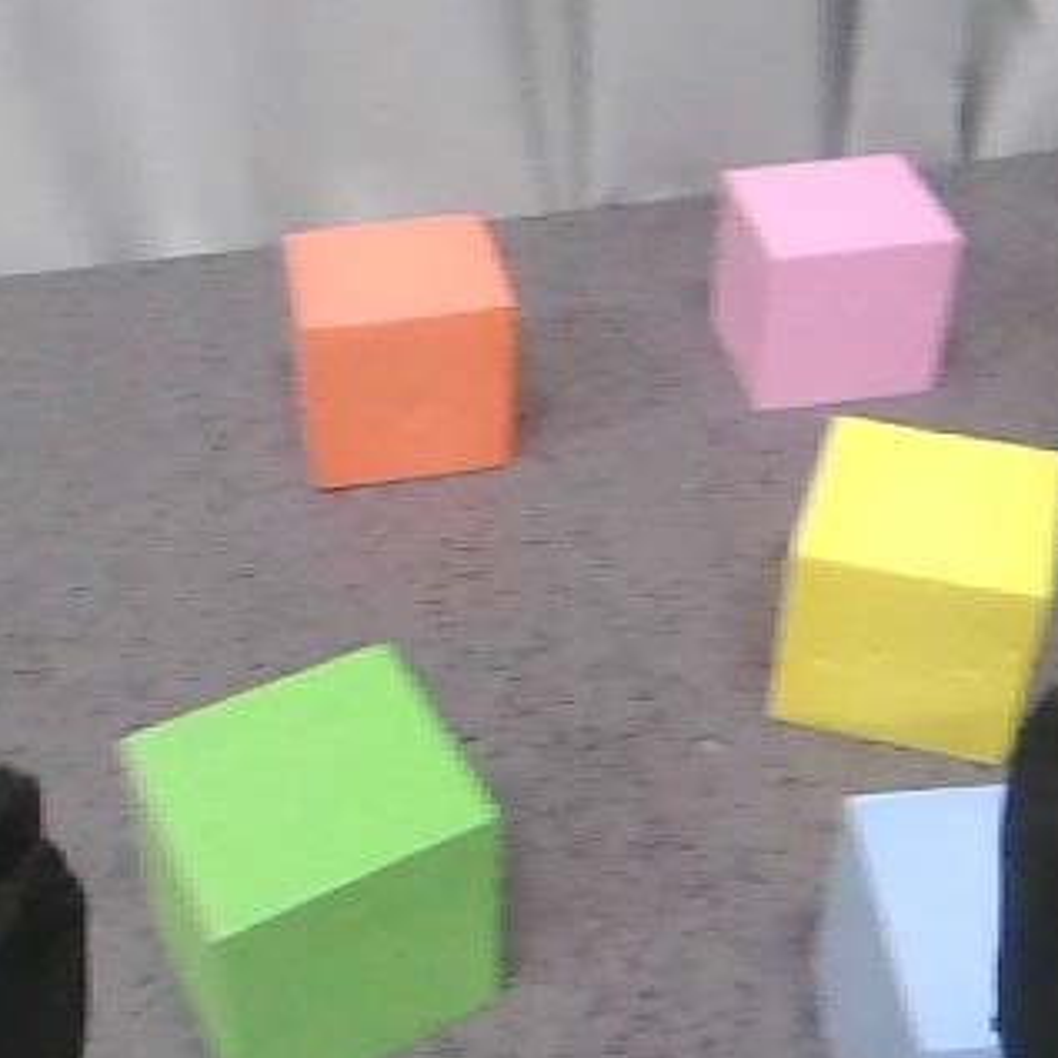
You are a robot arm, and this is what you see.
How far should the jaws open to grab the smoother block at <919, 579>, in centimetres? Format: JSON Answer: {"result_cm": 6.3}
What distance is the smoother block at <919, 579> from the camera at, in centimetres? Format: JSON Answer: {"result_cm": 39.5}
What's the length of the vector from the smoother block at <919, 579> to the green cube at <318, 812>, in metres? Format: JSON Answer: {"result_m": 0.156}
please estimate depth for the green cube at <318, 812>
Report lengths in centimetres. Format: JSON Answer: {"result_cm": 33.2}
